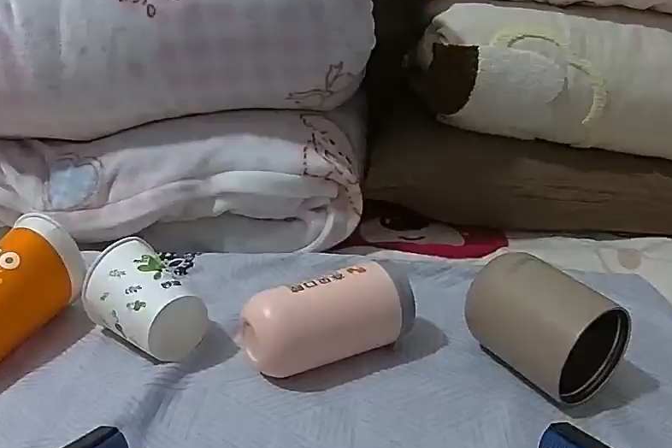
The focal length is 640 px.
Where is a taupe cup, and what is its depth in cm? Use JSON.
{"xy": [540, 321], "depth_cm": 40.5}
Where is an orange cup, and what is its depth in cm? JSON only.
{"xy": [27, 278], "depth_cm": 44.3}
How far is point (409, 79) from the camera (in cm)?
70.2
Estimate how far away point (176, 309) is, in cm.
43.1
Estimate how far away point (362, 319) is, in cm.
43.8
